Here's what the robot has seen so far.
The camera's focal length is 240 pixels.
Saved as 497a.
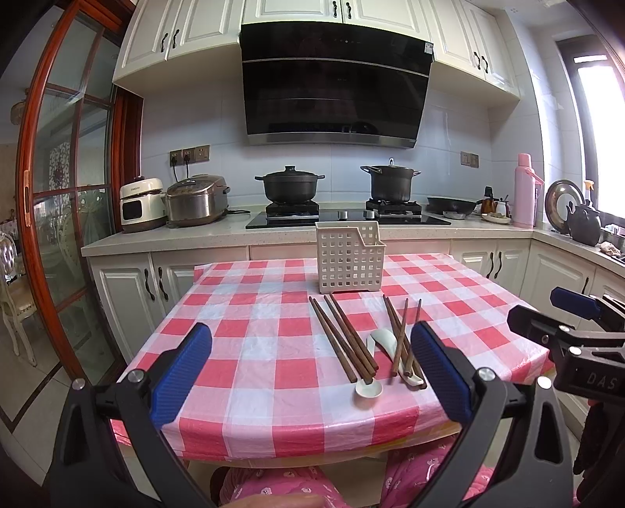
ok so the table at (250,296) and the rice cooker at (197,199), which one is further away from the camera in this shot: the rice cooker
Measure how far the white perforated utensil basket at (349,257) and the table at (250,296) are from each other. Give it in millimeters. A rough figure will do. 233 millimeters
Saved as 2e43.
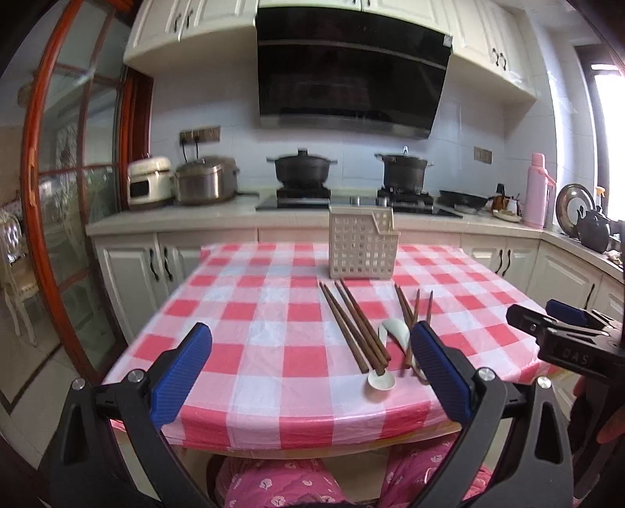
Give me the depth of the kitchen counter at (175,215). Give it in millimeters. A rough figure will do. 765 millimeters
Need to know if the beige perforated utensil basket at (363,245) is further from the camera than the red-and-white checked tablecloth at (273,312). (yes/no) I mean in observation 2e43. yes
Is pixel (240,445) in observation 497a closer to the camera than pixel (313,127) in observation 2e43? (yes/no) yes
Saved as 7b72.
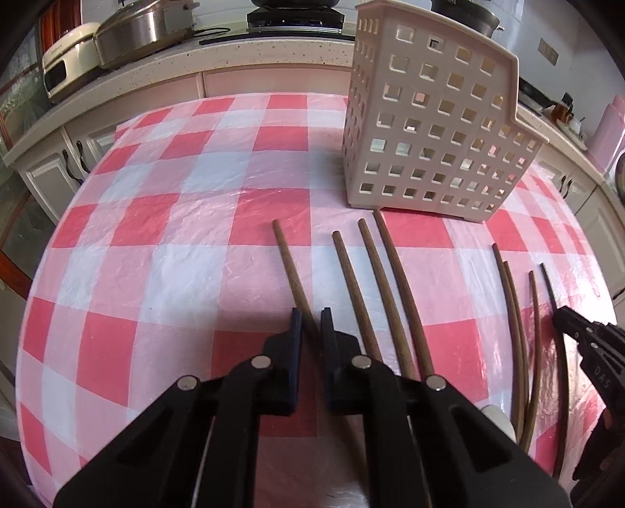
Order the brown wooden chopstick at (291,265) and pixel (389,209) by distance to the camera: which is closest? the brown wooden chopstick at (291,265)
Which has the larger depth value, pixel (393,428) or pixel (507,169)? pixel (507,169)
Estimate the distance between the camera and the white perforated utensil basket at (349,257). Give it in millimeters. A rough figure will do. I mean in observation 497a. 504 millimeters
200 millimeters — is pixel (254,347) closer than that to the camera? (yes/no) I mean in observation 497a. no
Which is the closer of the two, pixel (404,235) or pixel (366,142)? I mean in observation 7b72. pixel (366,142)
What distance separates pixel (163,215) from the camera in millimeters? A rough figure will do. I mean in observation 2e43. 774 millimeters
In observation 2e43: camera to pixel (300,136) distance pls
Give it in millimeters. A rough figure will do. 1171 millimeters
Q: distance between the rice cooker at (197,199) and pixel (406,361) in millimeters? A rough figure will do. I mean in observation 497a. 928 millimeters
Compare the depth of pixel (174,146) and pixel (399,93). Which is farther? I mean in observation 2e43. pixel (174,146)
